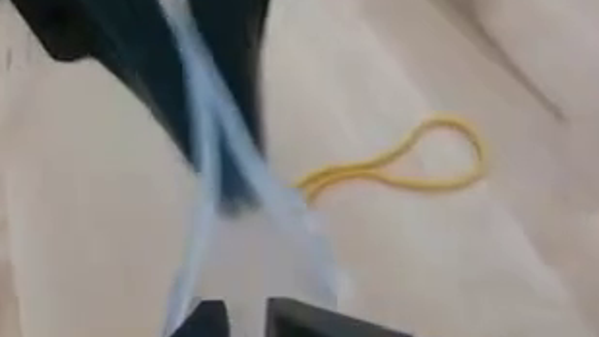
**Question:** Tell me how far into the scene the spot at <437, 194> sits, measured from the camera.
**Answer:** Around 0.295 m

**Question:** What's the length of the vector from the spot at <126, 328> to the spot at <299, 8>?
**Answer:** Around 0.216 m

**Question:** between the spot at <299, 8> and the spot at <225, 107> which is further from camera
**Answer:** The spot at <299, 8>

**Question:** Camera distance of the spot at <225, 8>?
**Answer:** Around 0.120 m

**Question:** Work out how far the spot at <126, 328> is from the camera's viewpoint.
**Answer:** Around 0.266 m

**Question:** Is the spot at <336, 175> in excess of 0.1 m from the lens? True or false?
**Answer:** True

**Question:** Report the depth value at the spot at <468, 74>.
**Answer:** Around 0.337 m

